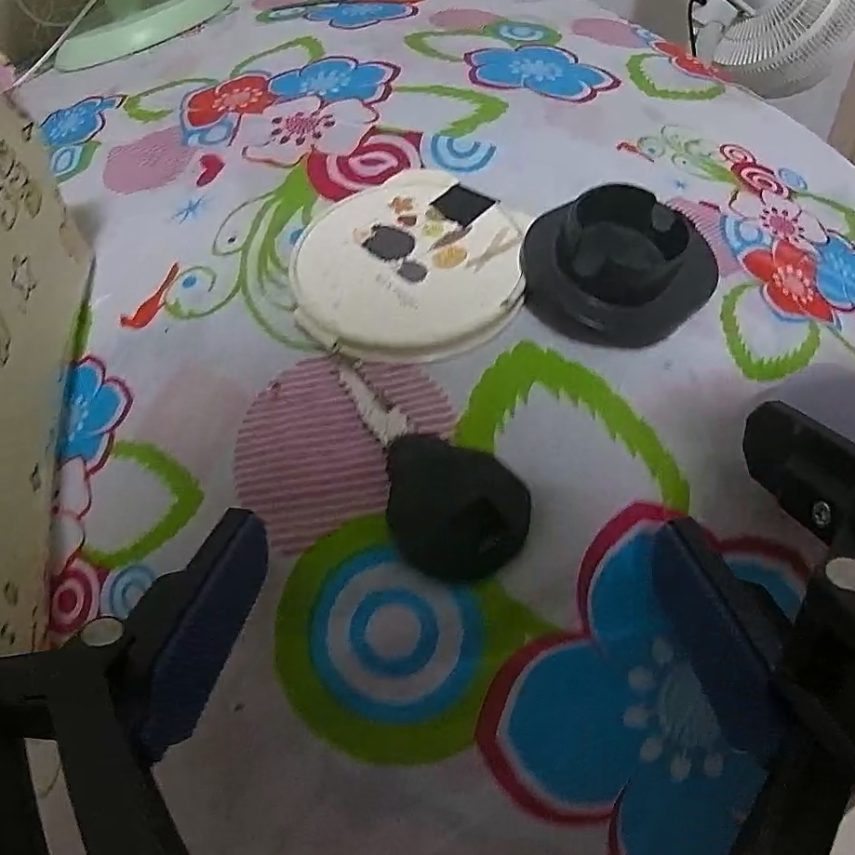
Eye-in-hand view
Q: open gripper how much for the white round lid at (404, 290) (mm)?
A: 70 millimetres or so.
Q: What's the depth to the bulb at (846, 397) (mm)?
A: 123 millimetres.
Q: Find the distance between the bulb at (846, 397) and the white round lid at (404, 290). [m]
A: Somewhere around 0.125 metres.
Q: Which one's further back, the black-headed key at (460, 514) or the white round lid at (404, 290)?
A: Farther: the white round lid
